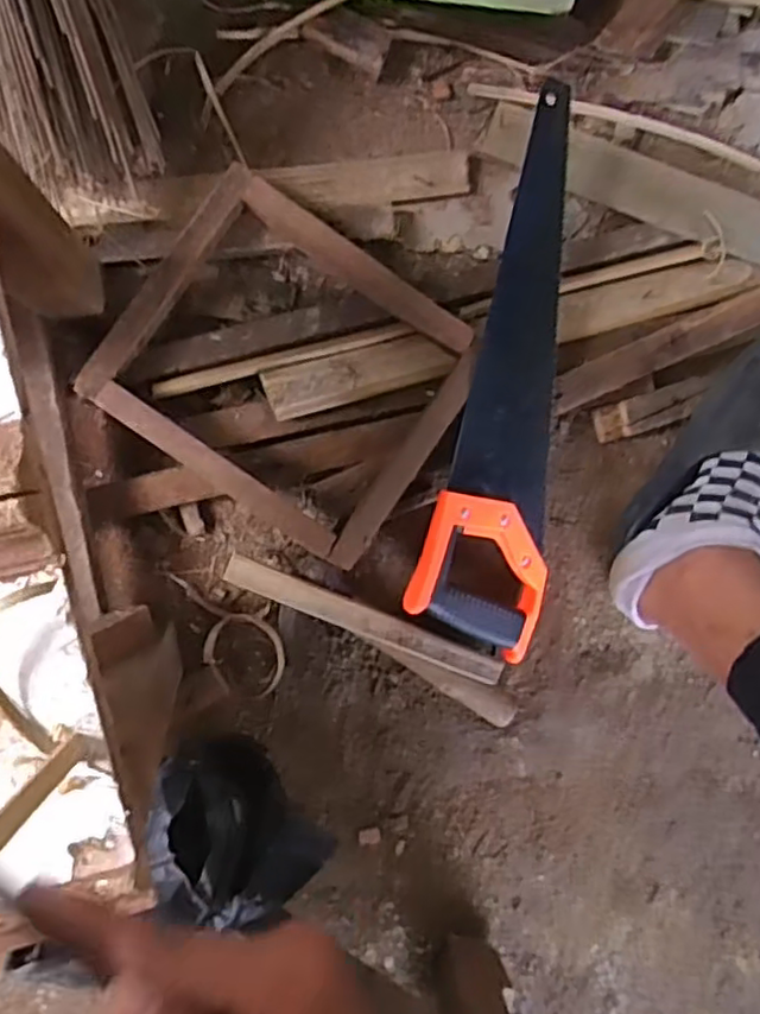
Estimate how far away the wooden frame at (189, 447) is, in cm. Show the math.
Edge pixels: (152, 273), (425, 463)
Real span ≈ 25.2 cm
Apparent span = √((425 - 152)² + (463 - 273)²) = 333 px
Focal length ≈ 760 px
Distance from the camera = focal length × real span / apparent span = 760 × 25.2 / 333 = 57.5 cm
